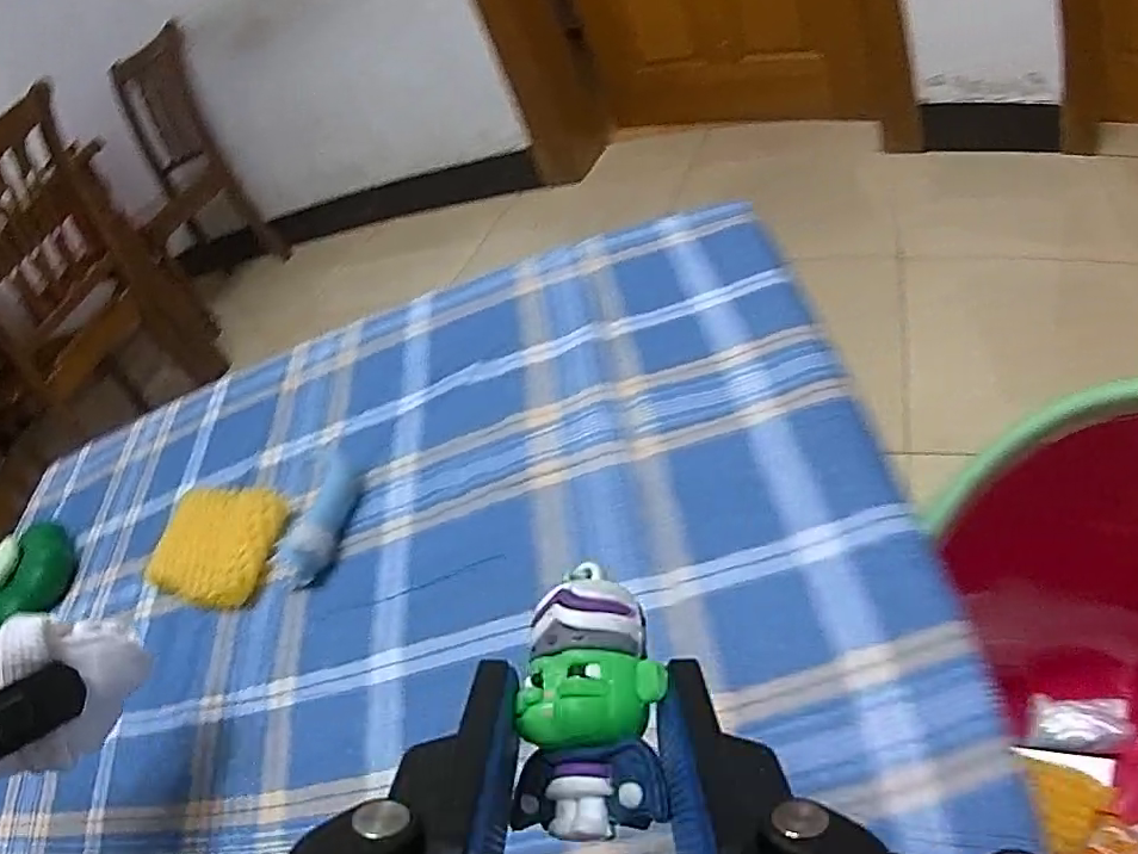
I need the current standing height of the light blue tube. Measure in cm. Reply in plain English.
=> As it sits, the light blue tube is 1.9 centimetres tall.
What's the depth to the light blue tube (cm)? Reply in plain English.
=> The distance from the camera to the light blue tube is 28.4 centimetres.
